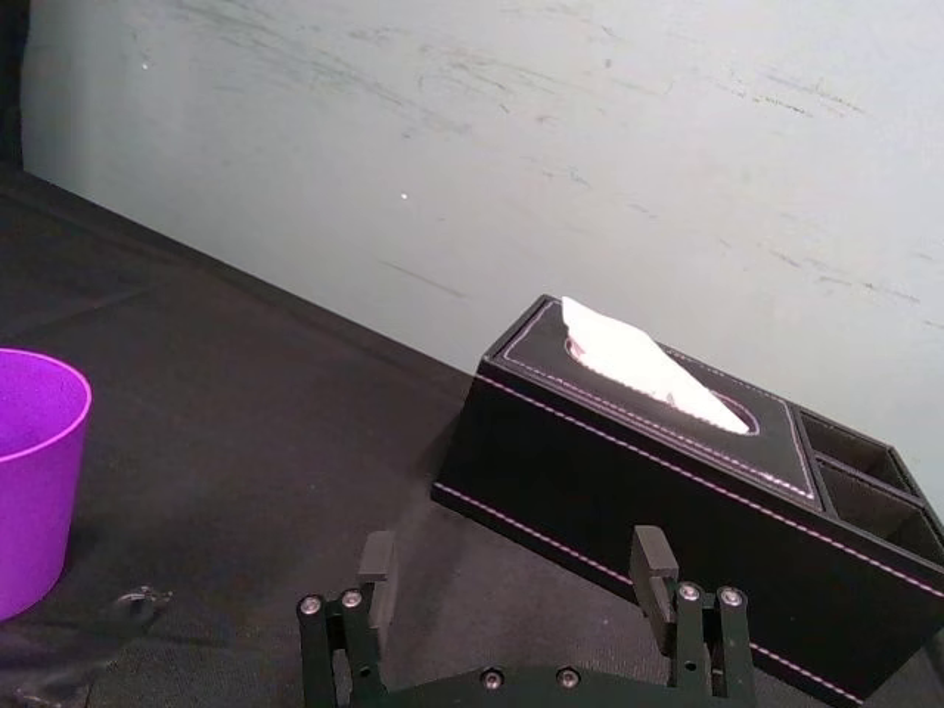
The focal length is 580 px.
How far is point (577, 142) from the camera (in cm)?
61.2
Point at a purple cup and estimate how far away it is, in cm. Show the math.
Position in the image: (44, 394)
Endpoints: (45, 356), (45, 595)
Size in the image = 595 - 356 = 239 px
Actual size ≈ 8.9 cm
Distance from the camera = focal length · actual size / size in the image = 580 · 8.9 / 239 = 21.6 cm
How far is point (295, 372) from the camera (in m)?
0.390
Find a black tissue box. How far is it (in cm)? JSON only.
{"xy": [801, 512], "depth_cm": 25.7}
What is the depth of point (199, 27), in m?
0.711
